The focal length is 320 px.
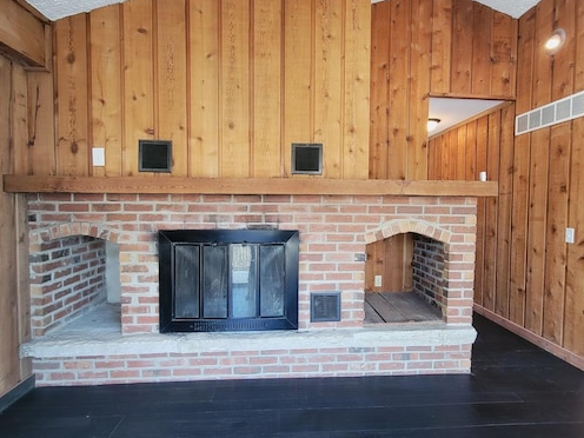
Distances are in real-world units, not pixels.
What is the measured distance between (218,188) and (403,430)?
67.9 inches

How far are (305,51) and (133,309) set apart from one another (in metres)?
2.07

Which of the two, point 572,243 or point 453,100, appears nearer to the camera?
point 572,243

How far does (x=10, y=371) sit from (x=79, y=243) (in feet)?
2.97

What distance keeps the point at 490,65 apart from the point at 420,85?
2.37ft

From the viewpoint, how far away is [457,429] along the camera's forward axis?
69.1 inches

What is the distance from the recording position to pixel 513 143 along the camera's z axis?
305 centimetres

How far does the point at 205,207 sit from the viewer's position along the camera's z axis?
2142mm

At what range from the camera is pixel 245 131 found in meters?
2.14

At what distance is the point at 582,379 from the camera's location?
7.37 ft

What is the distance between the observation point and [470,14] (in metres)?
2.88

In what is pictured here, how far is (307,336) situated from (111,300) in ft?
5.97

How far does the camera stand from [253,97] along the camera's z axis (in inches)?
84.1

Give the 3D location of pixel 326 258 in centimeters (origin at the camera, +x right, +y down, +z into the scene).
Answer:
(24, 27, 222)

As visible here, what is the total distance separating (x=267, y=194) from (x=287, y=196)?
0.45 ft

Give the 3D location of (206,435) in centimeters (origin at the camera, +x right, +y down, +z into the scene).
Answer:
(-45, 113, 173)

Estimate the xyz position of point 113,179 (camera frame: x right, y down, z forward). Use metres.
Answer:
(-1.09, -0.25, 1.99)

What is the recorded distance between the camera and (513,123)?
3.03m

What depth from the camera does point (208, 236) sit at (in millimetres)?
2153

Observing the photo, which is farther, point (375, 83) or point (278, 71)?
point (375, 83)

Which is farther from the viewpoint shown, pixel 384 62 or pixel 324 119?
pixel 384 62
